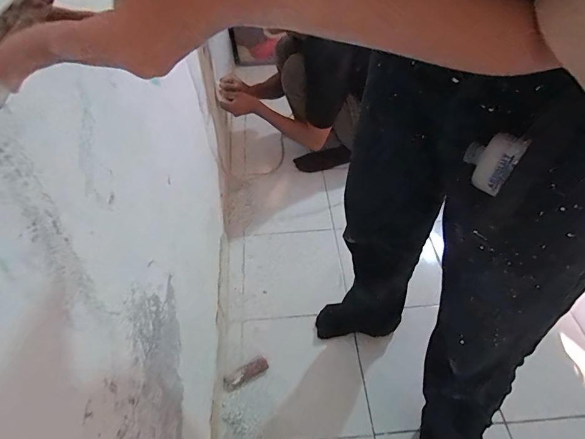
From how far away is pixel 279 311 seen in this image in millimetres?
1021

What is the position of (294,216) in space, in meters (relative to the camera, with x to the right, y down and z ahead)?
(0.007, -0.012, 1.259)

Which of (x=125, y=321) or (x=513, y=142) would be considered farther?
(x=125, y=321)

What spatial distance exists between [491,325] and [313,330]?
0.590 metres

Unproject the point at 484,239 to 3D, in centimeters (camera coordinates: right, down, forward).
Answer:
(21.0, 2.2, 39.5)

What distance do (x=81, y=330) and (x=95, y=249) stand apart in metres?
0.076

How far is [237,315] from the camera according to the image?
101.6cm

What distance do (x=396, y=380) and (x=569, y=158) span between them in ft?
2.308

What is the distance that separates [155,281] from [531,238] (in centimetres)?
46.9

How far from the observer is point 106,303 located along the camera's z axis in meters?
0.364

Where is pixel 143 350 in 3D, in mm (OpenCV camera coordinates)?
(-183, 161, 442)

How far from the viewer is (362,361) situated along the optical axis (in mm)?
922

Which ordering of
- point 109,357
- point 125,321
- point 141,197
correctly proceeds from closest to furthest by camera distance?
point 109,357, point 125,321, point 141,197

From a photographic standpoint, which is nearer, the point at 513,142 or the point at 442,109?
the point at 513,142

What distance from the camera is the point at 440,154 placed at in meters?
0.454

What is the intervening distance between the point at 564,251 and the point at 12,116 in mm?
517

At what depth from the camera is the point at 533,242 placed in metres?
0.393

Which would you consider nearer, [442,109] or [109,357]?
[109,357]

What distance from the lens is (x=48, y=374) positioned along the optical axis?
265mm

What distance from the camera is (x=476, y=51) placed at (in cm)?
24.2

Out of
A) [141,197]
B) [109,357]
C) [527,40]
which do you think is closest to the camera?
[527,40]

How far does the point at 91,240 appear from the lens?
1.121ft

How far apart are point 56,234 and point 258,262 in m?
0.855
